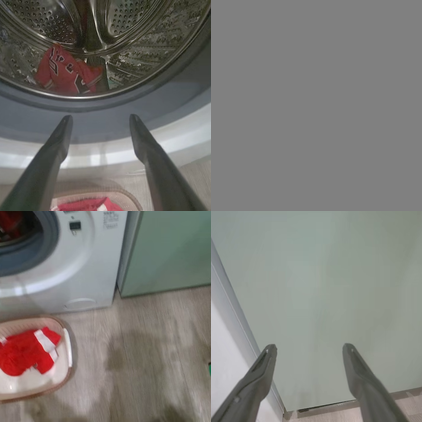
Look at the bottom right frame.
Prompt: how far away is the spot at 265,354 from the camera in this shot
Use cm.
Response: 9.3cm

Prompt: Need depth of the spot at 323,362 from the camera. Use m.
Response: 0.398m

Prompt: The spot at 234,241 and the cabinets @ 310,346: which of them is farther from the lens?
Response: the cabinets @ 310,346

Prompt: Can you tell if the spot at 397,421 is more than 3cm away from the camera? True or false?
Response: true

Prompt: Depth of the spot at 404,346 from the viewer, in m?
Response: 0.409m

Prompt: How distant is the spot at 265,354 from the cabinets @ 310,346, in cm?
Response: 27.9cm

